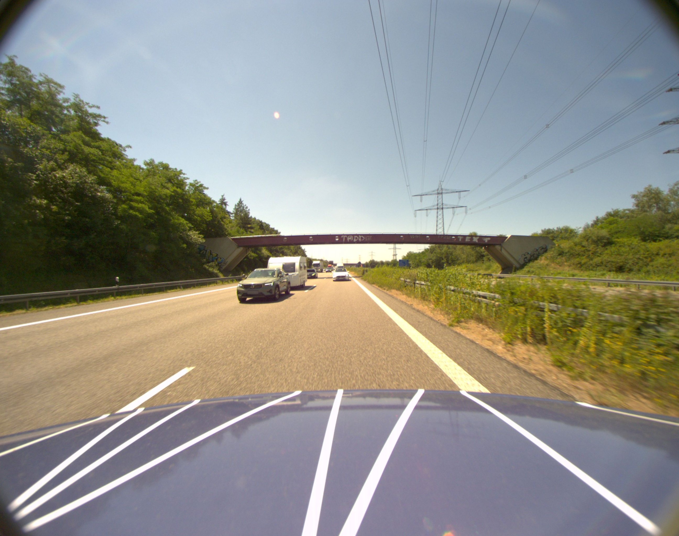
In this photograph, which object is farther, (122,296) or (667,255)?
(667,255)

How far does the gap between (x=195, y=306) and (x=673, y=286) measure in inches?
1162

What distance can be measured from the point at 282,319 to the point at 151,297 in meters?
12.8

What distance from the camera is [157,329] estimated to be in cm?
707

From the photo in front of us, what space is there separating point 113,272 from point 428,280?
24.9m

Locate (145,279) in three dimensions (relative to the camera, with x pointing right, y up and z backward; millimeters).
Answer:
(-17928, -827, -21859)

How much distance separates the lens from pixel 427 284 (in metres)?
10.0

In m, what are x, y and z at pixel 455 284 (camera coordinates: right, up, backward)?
(4.01, -0.48, -8.37)

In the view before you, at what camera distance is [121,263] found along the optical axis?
21105mm

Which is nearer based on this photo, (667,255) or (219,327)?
(219,327)

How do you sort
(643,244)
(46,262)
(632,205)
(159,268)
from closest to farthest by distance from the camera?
(46,262) → (159,268) → (643,244) → (632,205)

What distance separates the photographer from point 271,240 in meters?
36.9

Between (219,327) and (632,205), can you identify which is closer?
(219,327)

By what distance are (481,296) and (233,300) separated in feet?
38.6

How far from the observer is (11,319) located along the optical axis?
9.30 meters

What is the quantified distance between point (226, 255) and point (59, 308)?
2533 centimetres

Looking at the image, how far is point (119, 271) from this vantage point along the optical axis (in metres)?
20.5

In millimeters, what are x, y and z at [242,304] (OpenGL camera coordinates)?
(-4740, -1636, -11547)

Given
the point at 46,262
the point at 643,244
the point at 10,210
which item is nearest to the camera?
the point at 10,210

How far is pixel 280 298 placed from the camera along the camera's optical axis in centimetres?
1325

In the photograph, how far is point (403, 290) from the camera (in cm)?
1348

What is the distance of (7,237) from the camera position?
13130 millimetres

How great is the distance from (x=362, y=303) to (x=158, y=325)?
289 inches
